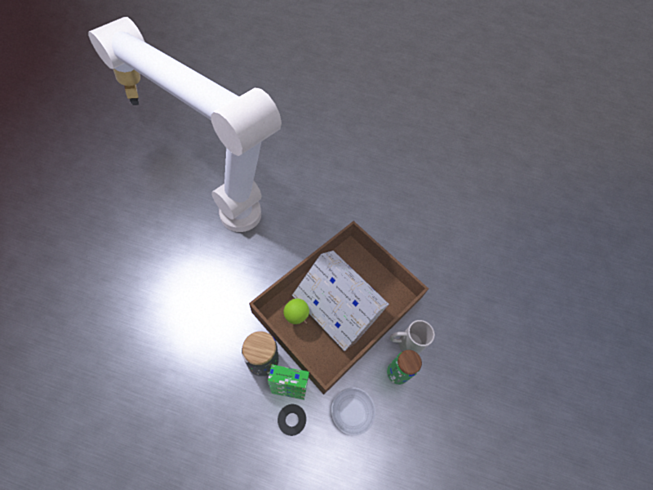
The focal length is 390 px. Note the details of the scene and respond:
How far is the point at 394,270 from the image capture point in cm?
117.6

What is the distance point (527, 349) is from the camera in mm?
1115

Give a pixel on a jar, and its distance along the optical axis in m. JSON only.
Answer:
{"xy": [259, 353], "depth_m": 0.929}

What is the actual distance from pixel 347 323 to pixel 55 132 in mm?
1227

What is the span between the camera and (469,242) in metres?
1.278

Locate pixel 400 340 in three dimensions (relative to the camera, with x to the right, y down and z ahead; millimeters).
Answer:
(201, 259, 1071)

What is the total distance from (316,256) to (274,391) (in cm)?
38.9

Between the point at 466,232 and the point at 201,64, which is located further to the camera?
the point at 201,64

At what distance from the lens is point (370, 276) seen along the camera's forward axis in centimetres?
119.0

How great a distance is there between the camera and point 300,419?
3.174 feet

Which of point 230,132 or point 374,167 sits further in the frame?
point 374,167

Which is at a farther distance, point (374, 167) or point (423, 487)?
point (374, 167)

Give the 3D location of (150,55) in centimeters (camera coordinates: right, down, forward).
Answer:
(-43.2, -46.6, 96.5)

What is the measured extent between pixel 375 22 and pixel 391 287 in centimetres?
135.0

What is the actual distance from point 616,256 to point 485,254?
44.7 cm

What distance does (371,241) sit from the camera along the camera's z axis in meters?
1.175

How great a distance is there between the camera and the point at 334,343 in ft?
3.550

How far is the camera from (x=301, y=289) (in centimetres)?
107.9

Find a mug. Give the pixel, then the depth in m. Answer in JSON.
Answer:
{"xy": [418, 335], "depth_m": 1.101}

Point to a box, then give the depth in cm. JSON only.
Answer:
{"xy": [339, 299], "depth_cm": 102.0}
